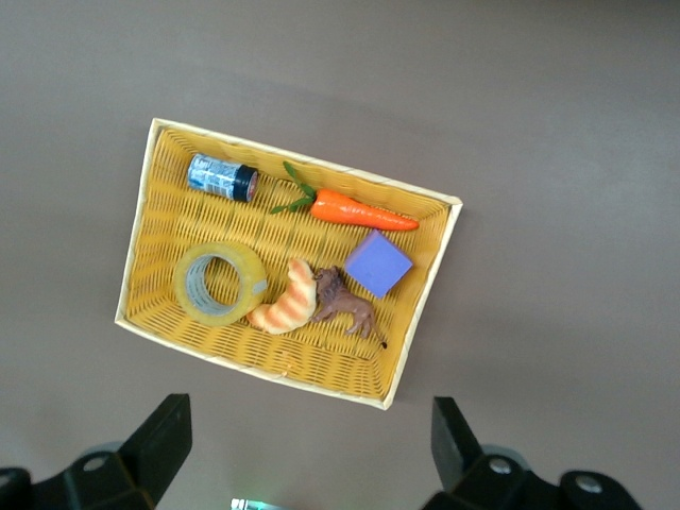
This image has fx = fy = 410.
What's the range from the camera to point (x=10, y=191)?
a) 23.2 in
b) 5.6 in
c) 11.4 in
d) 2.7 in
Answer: a)
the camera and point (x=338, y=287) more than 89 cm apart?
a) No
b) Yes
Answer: a)
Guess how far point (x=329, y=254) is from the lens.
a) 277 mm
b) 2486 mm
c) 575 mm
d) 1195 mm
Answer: c)
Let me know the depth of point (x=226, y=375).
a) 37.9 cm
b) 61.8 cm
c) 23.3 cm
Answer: b)
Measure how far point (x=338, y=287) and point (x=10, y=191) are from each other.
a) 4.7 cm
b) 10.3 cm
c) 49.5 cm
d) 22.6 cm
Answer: c)
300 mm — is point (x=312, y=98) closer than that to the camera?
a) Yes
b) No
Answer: b)
